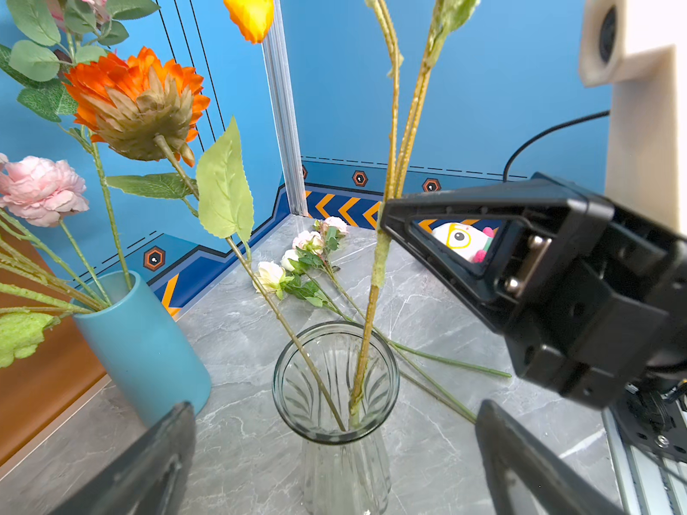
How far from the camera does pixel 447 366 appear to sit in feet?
1.538

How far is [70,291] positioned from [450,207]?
1.231 ft

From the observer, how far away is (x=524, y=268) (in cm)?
12.9

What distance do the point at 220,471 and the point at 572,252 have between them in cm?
44.0

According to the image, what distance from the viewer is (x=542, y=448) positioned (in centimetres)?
7.6

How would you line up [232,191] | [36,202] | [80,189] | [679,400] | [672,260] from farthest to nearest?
[679,400] → [80,189] → [36,202] → [232,191] → [672,260]

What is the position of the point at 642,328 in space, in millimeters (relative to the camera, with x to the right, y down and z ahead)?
(99, 22, 99)

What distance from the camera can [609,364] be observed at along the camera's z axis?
106 millimetres

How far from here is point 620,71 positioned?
10.5 centimetres

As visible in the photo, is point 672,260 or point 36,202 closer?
point 672,260

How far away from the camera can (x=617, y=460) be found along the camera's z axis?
0.362 meters

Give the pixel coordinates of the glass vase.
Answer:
(345, 472)

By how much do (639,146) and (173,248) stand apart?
667 mm

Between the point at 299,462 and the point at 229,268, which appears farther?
the point at 229,268

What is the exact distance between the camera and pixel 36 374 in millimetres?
425

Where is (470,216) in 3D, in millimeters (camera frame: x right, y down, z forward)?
(57, -17, 132)

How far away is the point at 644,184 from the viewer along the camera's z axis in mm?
109

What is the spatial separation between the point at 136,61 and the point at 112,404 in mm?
480

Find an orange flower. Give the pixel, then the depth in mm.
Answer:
(134,103), 192 mm
